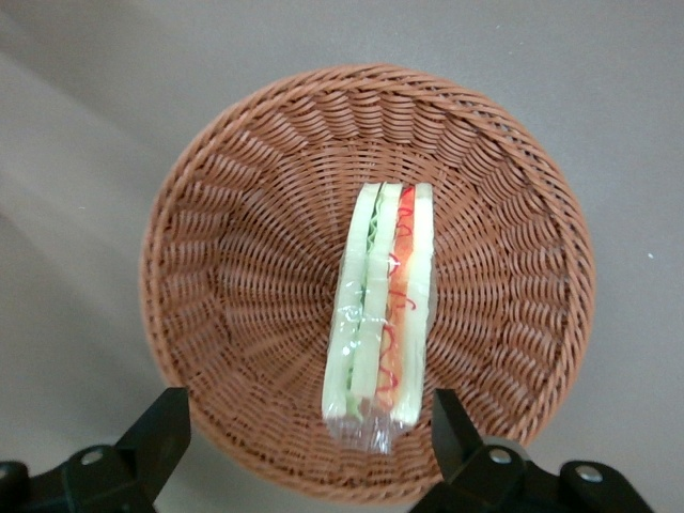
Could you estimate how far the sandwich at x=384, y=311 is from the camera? The camera is 9 in from the sandwich at x=384, y=311.
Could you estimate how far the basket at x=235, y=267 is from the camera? The camera is 12 in from the basket at x=235, y=267.
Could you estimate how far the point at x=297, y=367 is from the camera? The camera is 13 in from the point at x=297, y=367.
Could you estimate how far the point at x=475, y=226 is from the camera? The camera is 11 in from the point at x=475, y=226.
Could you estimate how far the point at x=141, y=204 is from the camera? The camera is 13 in from the point at x=141, y=204.
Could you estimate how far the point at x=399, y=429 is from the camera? The camera is 8 in from the point at x=399, y=429.
